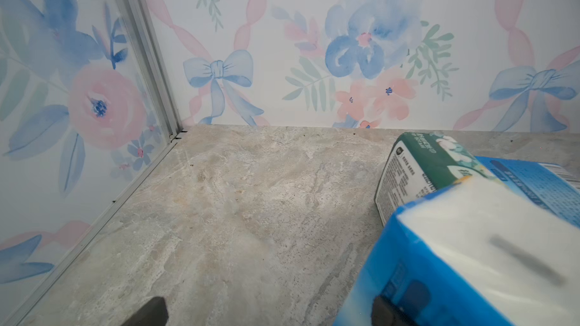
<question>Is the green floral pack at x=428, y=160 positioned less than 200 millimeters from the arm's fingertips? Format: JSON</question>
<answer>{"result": true}</answer>
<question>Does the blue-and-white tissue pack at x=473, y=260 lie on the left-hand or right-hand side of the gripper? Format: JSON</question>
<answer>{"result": "right"}</answer>
